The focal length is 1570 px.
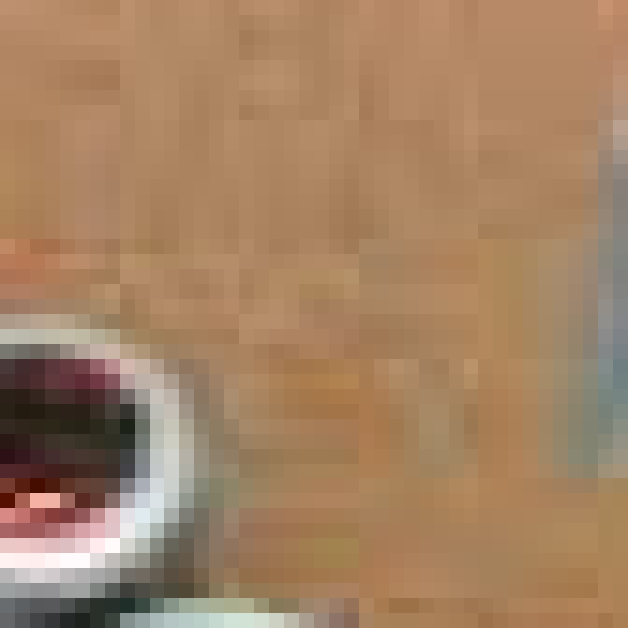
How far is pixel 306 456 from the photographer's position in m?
0.34

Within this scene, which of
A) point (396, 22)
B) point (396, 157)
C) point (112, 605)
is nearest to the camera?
point (112, 605)

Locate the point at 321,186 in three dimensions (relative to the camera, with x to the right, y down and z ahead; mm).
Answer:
(2, -32, 403)

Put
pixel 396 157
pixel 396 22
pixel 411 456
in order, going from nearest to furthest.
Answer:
pixel 411 456 → pixel 396 157 → pixel 396 22

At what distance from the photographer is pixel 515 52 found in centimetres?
44.7

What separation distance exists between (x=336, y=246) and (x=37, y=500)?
0.427 feet

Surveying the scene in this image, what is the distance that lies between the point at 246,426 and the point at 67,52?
13.5cm

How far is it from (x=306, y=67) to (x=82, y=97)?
0.06 m

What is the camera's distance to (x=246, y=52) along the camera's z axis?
436 millimetres

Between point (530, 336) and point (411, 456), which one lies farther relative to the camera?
point (530, 336)

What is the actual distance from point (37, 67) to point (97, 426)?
6.26 inches

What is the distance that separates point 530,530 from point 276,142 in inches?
5.17

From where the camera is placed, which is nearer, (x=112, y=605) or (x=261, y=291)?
(x=112, y=605)

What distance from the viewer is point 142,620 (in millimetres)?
265

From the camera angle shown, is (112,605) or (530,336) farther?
(530,336)

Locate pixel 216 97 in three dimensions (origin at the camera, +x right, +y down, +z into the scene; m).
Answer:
(-0.026, -0.058, 0.422)

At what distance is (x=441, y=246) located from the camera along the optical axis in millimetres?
392

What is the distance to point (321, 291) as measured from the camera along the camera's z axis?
37.8 cm

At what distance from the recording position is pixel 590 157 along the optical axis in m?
0.42

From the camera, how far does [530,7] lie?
1.511ft

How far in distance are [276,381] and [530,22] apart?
15.6 centimetres

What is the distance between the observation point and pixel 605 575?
0.33 m

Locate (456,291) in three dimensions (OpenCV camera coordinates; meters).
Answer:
(0.034, -0.005, 0.383)
